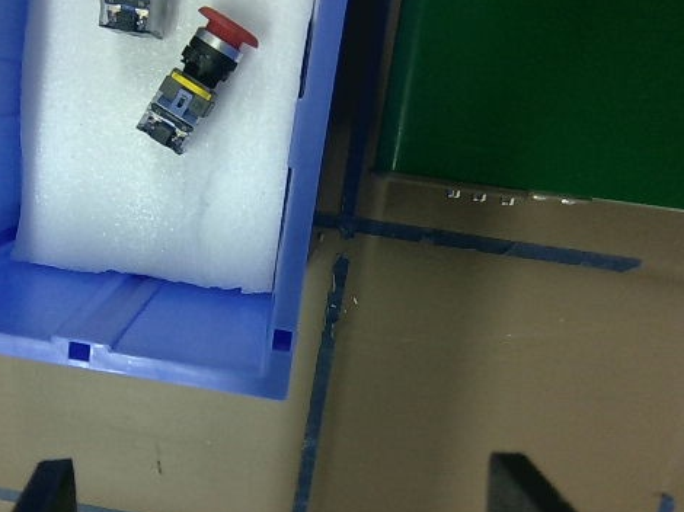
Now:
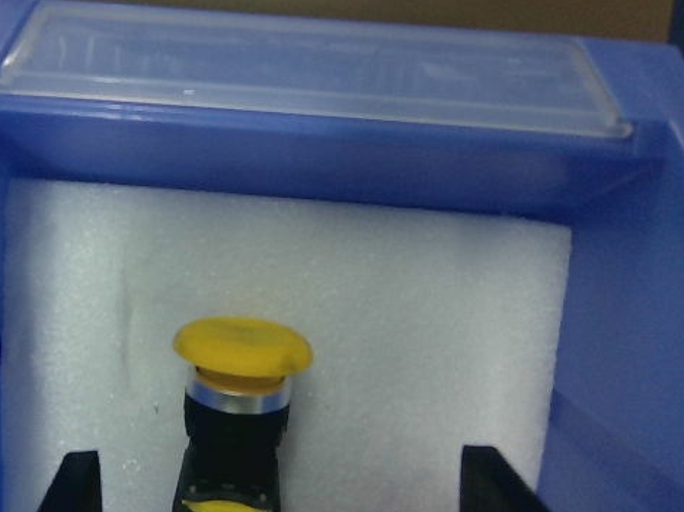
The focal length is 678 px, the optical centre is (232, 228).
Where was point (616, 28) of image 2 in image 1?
out of view
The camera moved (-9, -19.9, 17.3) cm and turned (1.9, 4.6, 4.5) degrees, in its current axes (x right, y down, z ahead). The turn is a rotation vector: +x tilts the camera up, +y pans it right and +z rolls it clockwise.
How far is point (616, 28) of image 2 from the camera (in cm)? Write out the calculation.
In image 1: out of view, so can't triangulate
Depth by eye: about 22.5 cm
